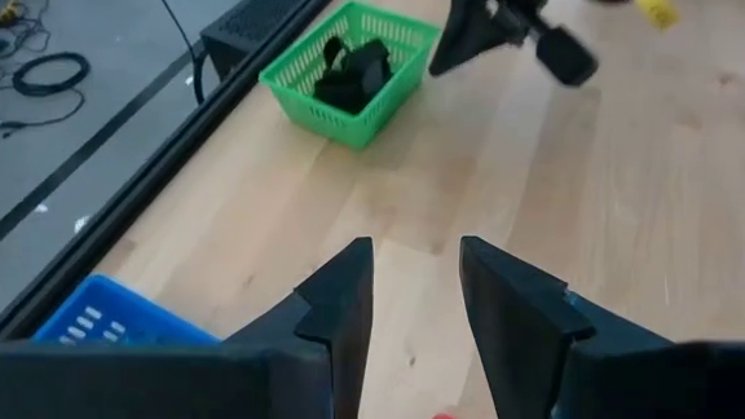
> What depth does the camera see the green basket located at (358, 22) at (centimeters)? Return JSON.
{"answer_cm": 46.0}
> how far is the blue basket located at (106, 314) from the green basket located at (358, 22) in real life
[centimeters] Return JSON.
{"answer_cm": 36.2}
> Determine whether the green basket located at (358, 22) is narrower than 20 centimeters. Return JSON.
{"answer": true}
> Depth to the blue basket located at (106, 314), please. [centimeters] Return JSON.
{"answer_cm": 28.1}
